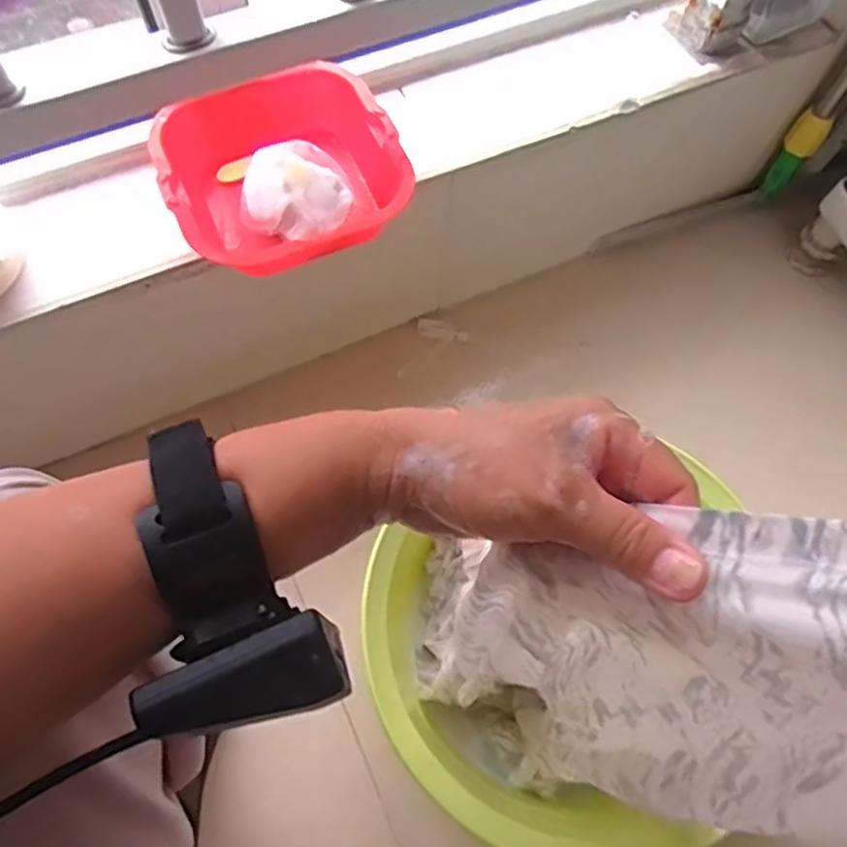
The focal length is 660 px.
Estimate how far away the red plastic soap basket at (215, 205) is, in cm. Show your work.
Edges: (167, 208), (396, 129)
Actual size ≈ 20.2 cm
Size in the image = sqrt((396 - 167)^2 + (208 - 129)^2) = 242 px
Depth = focal length * actual size / size in the image = 660 * 20.2 / 242 = 55.1 cm
